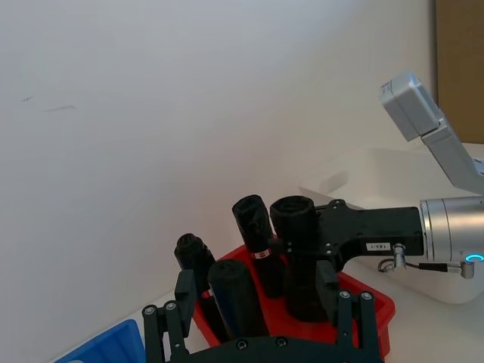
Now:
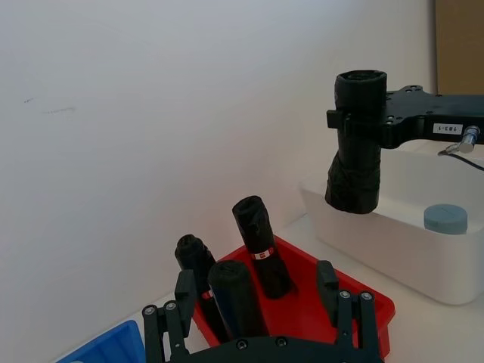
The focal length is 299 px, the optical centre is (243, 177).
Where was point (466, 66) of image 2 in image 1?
[467, 66]
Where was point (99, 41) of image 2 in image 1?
[99, 40]
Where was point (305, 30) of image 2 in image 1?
[306, 29]
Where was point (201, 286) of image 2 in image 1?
[201, 285]
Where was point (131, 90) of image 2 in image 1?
[130, 88]
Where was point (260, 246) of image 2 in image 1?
[260, 246]
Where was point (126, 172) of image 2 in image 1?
[126, 171]
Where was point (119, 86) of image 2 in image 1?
[119, 85]
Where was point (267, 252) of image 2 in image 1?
[267, 251]
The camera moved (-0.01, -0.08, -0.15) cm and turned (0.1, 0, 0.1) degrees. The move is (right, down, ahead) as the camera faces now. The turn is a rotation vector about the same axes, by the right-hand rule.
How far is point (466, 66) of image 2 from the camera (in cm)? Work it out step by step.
In image 1: (467, 66)
Lens distortion: small
Corrected for the turn = (467, 66) rotated by (-0.1, 0, -0.1) degrees = (467, 66)
Shift in x = 467 - 466 = 1 px, too small to triangulate
Estimated depth ≈ 70.9 cm
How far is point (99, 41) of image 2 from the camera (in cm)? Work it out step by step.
In image 1: (99, 40)
Lens distortion: small
Corrected for the turn = (99, 40) rotated by (-0.1, 0, -0.1) degrees = (99, 41)
Shift in x = 99 - 99 = 0 px, too small to triangulate
Estimated depth ≈ 42.5 cm
